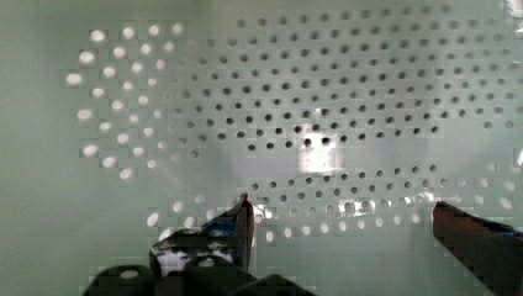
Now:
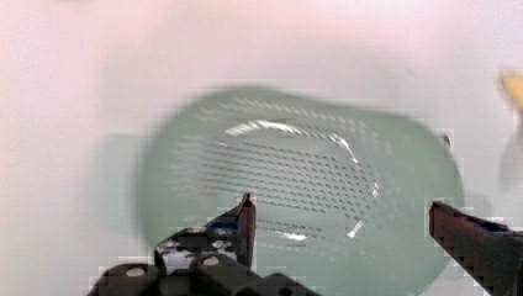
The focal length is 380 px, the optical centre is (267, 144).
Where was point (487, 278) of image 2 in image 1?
on the gripper
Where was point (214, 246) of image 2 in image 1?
on the gripper
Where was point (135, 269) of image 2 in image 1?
on the gripper
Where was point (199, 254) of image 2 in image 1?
on the gripper
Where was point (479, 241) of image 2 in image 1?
on the gripper
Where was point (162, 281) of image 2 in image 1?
on the gripper
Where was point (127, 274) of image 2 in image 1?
on the gripper
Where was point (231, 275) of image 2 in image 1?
on the gripper
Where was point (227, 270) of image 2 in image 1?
on the gripper
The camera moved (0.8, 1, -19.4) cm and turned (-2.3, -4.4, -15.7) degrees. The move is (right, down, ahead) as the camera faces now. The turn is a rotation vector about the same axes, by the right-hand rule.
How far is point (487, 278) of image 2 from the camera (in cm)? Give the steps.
Same point in image 1: it moves with the camera, so can't triangulate
Estimated depth ≈ 13.0 cm
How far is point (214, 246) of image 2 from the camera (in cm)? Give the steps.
Same point in image 1: it moves with the camera, so can't triangulate
Estimated depth ≈ 11.6 cm
